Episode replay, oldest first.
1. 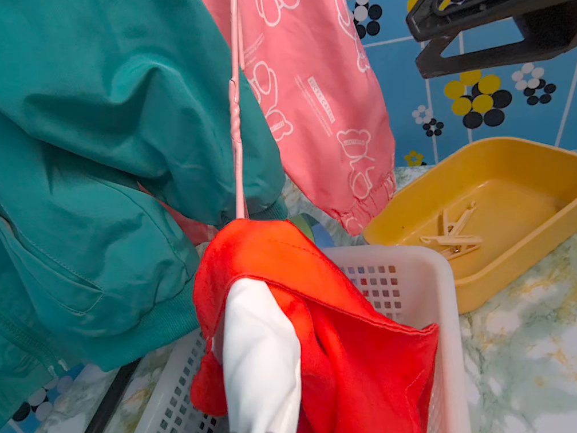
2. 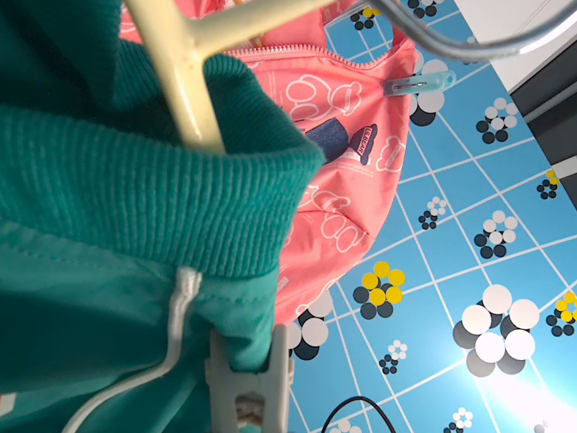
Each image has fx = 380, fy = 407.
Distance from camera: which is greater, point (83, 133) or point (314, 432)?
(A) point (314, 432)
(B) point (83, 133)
(A) point (314, 432)
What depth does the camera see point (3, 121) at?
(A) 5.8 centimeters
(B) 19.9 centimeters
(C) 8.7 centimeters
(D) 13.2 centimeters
(A) 5.8 centimeters
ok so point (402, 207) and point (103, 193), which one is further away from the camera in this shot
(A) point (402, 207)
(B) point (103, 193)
(A) point (402, 207)
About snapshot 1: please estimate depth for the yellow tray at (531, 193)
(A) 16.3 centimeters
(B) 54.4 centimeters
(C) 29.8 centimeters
(B) 54.4 centimeters
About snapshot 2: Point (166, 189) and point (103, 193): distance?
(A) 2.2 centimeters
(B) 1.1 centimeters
(B) 1.1 centimeters
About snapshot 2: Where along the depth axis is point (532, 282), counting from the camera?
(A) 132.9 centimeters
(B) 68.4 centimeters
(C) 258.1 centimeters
(B) 68.4 centimeters
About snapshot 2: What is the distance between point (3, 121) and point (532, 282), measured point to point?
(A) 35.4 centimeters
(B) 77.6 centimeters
(B) 77.6 centimeters
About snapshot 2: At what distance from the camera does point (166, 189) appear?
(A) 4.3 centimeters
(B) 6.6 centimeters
(B) 6.6 centimeters
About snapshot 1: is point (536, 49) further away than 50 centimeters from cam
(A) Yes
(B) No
(B) No
